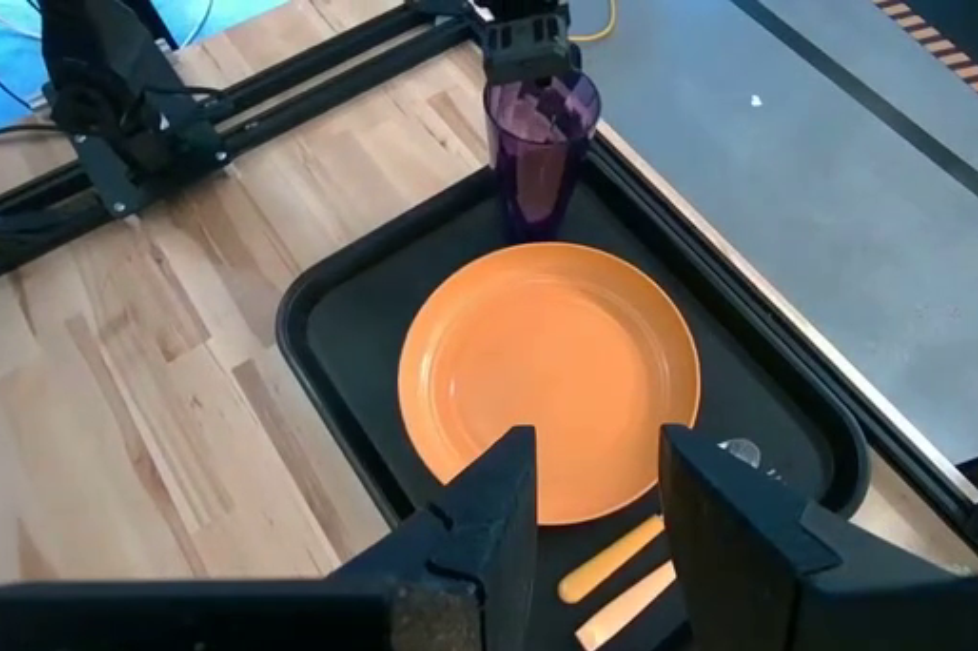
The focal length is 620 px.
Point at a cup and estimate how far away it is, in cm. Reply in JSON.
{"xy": [545, 111], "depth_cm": 49.8}
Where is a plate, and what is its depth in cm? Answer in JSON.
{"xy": [548, 345], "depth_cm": 55.4}
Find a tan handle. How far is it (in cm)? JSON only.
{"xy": [586, 577], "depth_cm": 47.1}
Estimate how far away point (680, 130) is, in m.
1.843
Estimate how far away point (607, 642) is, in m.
0.457
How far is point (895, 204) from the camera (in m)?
1.728
